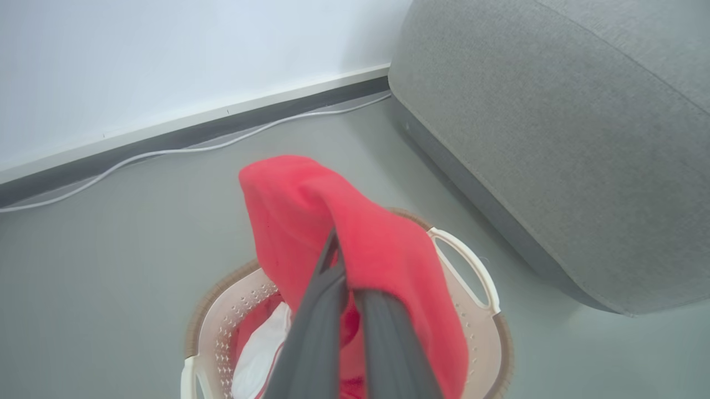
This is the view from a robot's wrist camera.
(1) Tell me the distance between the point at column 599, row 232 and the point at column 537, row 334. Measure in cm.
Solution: 22.4
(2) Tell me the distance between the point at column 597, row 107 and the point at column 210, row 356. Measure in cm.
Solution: 47.5
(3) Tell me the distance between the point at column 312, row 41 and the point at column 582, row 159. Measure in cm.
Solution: 50.0
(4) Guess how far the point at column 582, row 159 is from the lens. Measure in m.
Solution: 0.298
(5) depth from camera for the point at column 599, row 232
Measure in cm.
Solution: 30.8
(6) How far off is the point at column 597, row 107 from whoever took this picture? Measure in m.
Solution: 0.273
